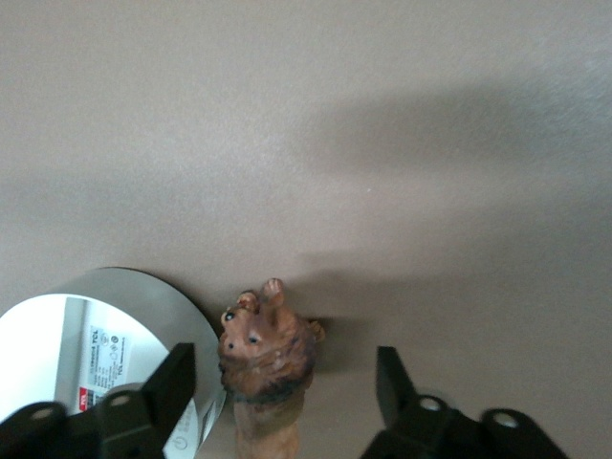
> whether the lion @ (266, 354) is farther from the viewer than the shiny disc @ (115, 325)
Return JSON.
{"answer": false}
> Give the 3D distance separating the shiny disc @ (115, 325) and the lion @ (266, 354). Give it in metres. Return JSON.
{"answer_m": 0.094}
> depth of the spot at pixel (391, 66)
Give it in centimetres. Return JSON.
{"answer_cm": 15.6}
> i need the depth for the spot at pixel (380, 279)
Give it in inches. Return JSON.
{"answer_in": 7.0}
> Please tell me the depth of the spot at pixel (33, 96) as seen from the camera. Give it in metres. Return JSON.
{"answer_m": 0.186}
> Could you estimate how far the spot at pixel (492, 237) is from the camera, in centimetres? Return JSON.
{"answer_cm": 16.5}
